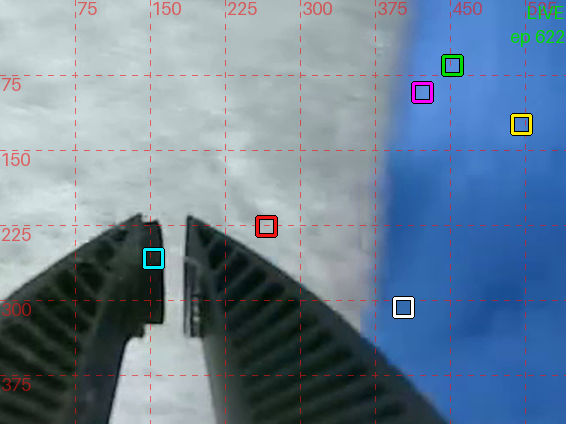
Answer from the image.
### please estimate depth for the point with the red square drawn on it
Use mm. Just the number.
202

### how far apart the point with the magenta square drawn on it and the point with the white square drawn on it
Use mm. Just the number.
49

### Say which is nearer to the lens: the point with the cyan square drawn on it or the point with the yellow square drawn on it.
point with the cyan square drawn on it

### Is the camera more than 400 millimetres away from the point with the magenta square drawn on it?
No

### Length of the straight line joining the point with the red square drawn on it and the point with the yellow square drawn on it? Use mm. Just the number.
70

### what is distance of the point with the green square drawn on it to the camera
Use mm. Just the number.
158

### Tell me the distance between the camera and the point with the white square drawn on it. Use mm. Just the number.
178

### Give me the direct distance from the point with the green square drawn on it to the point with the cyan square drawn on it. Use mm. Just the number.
74

